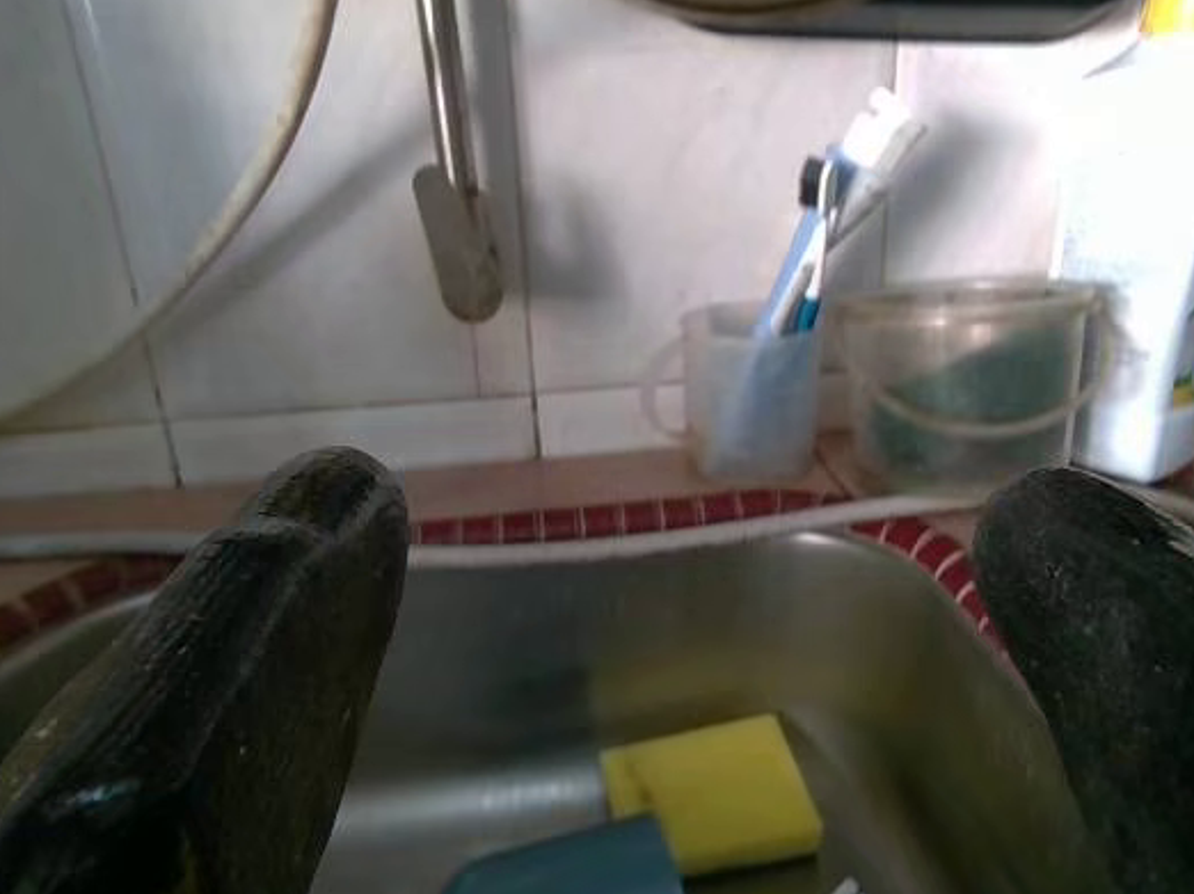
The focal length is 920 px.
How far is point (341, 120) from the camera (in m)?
0.421
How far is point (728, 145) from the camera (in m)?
0.453
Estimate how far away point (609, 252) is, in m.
0.464
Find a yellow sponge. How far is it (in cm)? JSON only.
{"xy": [723, 787], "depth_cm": 43.7}
